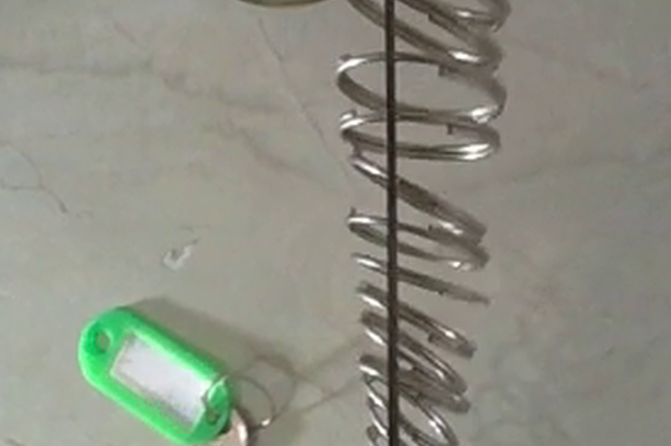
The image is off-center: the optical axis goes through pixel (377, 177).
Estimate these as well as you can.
Q1. What would the coordinates of the green tag be in the camera's reference frame (x right, y down, z forward), in meters?
A1. -0.055, 0.055, 0.255

